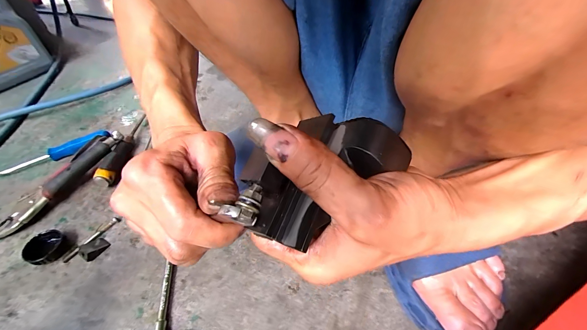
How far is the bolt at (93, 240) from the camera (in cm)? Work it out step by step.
Edges: (63, 263), (120, 217)
Physical size ~ 10.0 cm
Apparent size = sqrt((120 - 63)**2 + (263 - 217)**2) = 73 px
Focal length ~ 270 px
Depth = focal length * physical size / apparent size = 270 * 10.0 / 73 = 37.0 cm
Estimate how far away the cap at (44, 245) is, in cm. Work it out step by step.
Edges: (21, 257), (66, 236)
Physical size ~ 6.5 cm
Apparent size = sqrt((66 - 21)**2 + (257 - 236)**2) = 50 px
Depth = focal length * physical size / apparent size = 270 * 6.5 / 50 = 35.1 cm
